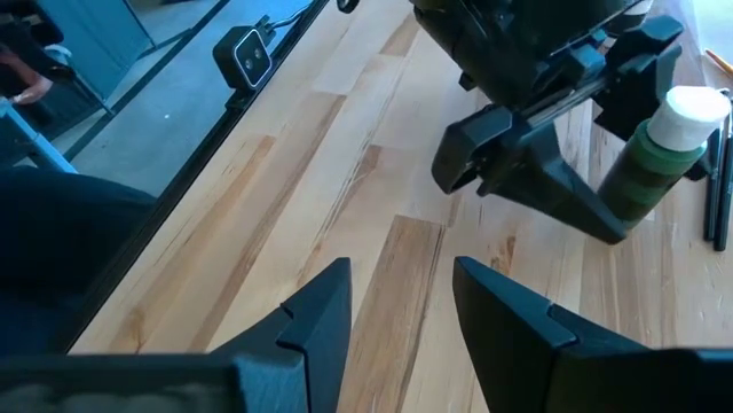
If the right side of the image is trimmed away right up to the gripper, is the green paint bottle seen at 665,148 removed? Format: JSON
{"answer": "yes"}
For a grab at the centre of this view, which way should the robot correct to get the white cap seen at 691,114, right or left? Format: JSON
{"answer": "right"}
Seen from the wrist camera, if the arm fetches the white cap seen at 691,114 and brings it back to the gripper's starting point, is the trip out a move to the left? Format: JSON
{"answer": "no"}
